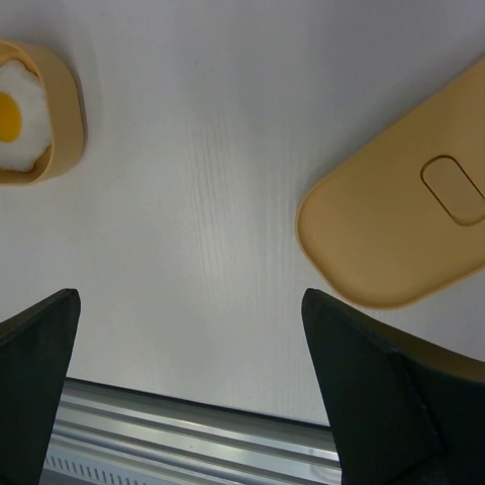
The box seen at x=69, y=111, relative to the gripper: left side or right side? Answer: Left.
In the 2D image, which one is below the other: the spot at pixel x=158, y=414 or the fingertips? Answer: The spot at pixel x=158, y=414.
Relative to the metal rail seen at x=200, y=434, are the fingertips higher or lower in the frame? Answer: Higher.
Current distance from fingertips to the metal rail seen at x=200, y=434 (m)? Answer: ~0.283 m.
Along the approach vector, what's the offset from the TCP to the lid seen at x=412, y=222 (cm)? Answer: ~8.6 cm.
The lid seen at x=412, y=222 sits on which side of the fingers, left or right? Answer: Right.
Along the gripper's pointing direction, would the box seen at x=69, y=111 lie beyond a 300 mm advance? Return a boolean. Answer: False
